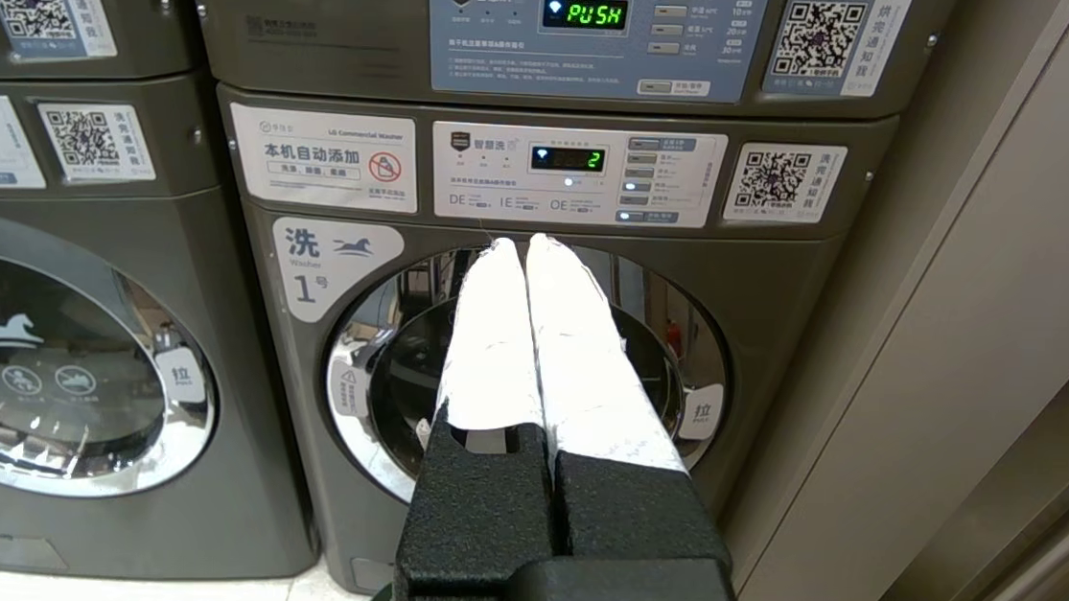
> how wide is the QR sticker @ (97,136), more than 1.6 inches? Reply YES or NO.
YES
